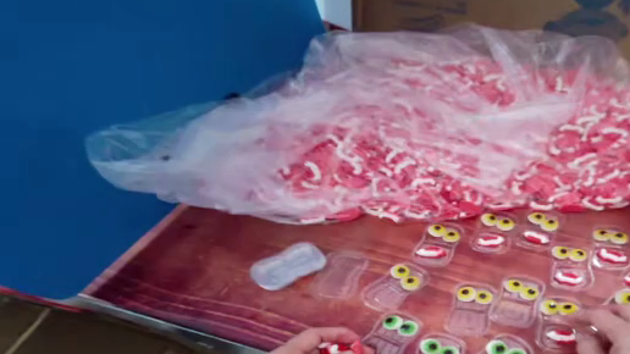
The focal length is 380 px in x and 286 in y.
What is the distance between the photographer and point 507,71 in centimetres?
46.2

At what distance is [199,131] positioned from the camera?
1.354 feet

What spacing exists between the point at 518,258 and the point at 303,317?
25.4 centimetres

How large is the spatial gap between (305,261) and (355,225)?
0.088m

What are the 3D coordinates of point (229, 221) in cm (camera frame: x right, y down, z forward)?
(-10.4, 7.9, 55.3)

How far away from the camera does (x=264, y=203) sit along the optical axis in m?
0.490

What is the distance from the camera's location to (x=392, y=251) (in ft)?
1.427

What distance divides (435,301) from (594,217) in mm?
240

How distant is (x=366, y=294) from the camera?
0.400 metres

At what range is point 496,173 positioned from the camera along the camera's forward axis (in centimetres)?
42.0

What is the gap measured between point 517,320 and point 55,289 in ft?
2.602

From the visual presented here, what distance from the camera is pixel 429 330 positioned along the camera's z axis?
338 millimetres

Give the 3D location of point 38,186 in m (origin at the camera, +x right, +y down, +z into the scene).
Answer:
(-0.441, 0.046, 0.869)

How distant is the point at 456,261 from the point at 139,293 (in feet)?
1.191

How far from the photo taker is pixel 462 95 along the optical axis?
0.501m

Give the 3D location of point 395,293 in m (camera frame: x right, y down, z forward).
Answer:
(0.076, 0.158, 0.389)

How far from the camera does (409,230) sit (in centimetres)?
45.4
